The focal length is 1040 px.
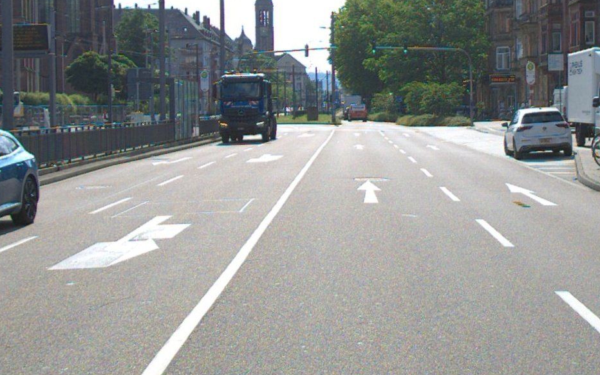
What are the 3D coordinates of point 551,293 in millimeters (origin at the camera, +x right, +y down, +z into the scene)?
(2197, 888, 9053)

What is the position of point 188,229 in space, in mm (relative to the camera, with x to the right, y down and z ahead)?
(-1511, 539, 14387)

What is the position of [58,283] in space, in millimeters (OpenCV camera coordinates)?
(-2277, 867, 10146)

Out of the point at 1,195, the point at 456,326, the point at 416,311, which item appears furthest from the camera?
the point at 1,195

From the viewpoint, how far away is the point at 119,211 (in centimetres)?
1763

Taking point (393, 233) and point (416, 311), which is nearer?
point (416, 311)

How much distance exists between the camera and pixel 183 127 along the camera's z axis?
4832 centimetres

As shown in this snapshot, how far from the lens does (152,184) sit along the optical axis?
24202mm

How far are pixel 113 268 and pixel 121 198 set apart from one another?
962 cm

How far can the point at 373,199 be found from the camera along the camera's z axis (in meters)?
18.5

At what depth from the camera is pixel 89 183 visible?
2563cm

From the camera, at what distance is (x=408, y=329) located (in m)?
7.76

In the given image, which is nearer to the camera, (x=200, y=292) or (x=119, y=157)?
(x=200, y=292)

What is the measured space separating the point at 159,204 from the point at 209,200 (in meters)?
0.93

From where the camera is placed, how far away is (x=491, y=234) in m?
13.3

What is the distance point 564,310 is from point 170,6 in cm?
3887

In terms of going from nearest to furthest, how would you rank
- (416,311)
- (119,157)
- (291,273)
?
(416,311) < (291,273) < (119,157)

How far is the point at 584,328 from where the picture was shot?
7654 millimetres

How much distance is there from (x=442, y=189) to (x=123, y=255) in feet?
33.0

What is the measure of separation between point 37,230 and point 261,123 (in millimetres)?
38545

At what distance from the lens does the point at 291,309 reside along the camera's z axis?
8.40 meters

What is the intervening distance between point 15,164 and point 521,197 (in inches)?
358
